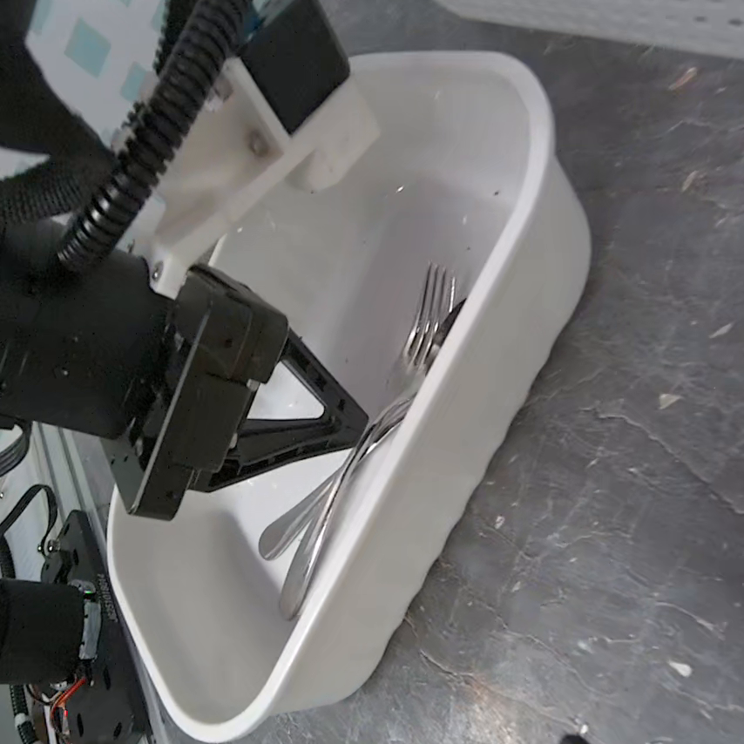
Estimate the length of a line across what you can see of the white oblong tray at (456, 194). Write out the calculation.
Actual size ≈ 24.1 cm
Edges: (164, 702), (515, 61)
Apparent size = √((515 − 164)² + (702 − 61)²) = 731 px
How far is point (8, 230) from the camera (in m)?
0.156
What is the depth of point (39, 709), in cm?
42.9
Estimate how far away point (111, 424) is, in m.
0.182
